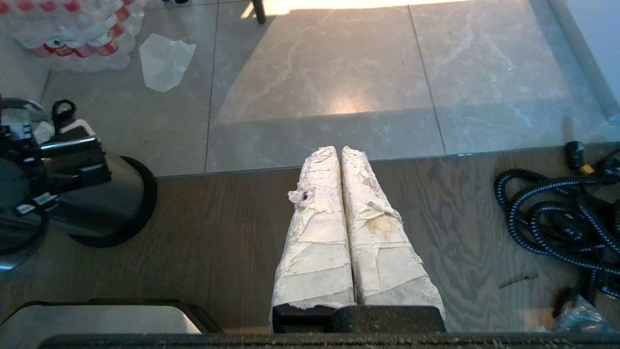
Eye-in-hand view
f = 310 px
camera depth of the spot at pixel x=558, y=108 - 840 millimetres
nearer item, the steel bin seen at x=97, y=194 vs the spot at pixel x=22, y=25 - the steel bin seen at x=97, y=194
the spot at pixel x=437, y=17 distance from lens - 986 millimetres
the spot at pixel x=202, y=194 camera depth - 794 millimetres
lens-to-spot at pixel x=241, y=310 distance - 688 millimetres
